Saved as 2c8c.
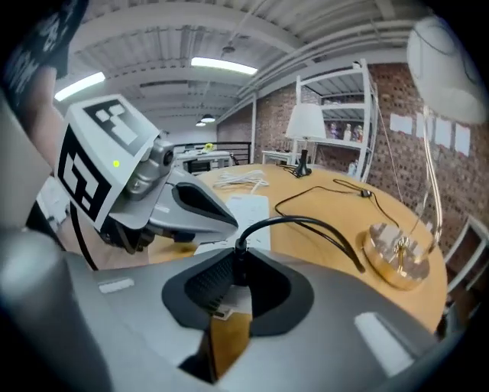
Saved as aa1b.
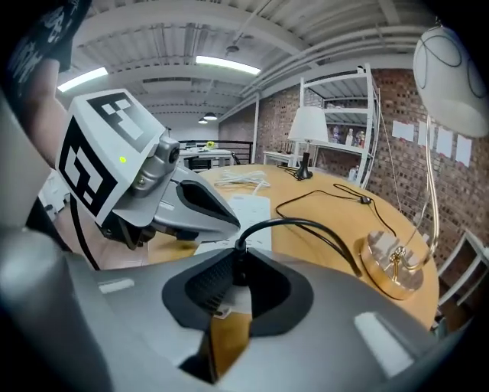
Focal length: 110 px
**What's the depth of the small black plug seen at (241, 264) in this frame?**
Maybe 0.10 m.

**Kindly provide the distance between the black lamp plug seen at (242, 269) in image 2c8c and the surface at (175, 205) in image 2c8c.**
That's roughly 0.09 m.

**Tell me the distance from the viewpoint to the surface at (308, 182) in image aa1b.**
It's about 0.49 m away.

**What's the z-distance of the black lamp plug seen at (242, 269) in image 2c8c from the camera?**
0.10 m or so.

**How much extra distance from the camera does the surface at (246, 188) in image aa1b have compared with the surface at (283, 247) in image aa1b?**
About 0.21 m.

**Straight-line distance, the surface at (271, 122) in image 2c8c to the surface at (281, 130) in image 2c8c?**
They're about 0.41 m apart.

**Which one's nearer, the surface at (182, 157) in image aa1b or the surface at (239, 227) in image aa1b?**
I'd say the surface at (239, 227) in image aa1b.

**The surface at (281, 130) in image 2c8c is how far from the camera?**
Maybe 2.36 m.

